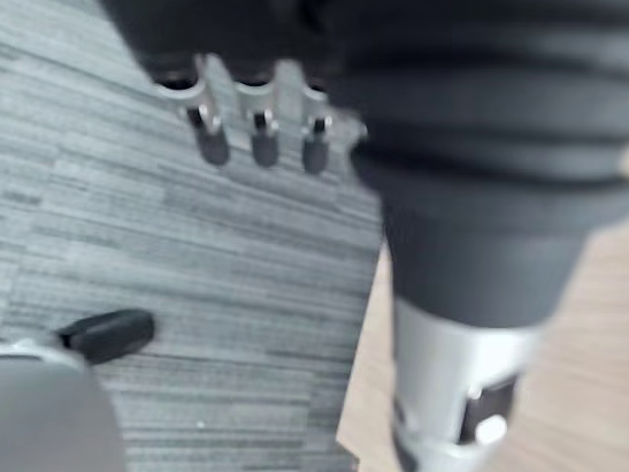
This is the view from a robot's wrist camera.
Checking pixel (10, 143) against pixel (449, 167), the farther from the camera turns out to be pixel (10, 143).
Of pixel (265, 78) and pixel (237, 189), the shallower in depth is pixel (265, 78).
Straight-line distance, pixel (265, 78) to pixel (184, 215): 19.8 in.
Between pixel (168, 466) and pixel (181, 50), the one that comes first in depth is pixel (181, 50).
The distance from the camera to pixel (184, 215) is 23.2 in.
